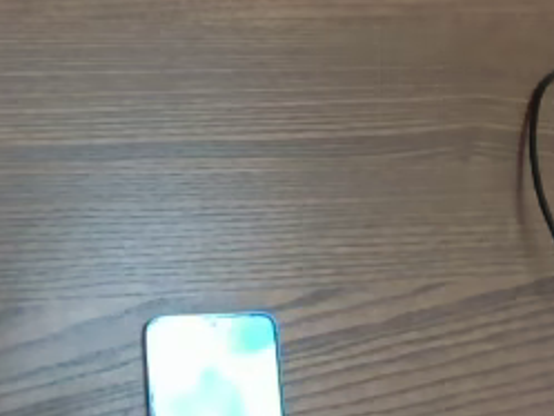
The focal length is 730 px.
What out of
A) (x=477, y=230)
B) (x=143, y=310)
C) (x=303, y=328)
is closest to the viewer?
(x=143, y=310)

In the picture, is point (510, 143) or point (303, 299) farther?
point (510, 143)

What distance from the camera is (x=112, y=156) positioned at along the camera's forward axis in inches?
16.22

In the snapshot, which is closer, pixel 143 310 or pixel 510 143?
pixel 143 310

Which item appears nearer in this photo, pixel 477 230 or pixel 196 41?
pixel 196 41

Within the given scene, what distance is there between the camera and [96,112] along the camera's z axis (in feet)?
1.36

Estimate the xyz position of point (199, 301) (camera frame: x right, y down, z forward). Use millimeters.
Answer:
(-45, 53, 410)

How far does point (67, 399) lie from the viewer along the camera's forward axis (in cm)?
37.2

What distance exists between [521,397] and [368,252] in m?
0.13

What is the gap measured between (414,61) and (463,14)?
2.19 inches

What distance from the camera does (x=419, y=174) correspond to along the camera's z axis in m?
0.48

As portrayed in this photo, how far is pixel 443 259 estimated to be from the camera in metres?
0.47

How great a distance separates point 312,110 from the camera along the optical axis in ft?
1.52

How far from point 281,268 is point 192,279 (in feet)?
0.18

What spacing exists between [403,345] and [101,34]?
261 mm

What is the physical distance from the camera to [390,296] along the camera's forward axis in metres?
0.45

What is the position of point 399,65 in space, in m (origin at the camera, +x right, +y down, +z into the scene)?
(0.078, -0.093, 0.494)

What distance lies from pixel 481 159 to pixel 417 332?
0.413ft

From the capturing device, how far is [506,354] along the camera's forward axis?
470 millimetres

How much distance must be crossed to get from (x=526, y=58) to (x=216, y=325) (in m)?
0.29

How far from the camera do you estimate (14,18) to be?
0.41 m

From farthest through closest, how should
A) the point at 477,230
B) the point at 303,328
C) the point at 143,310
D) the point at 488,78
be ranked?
1. the point at 488,78
2. the point at 477,230
3. the point at 303,328
4. the point at 143,310

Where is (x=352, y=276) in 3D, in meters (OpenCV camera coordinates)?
(0.043, 0.042, 0.447)
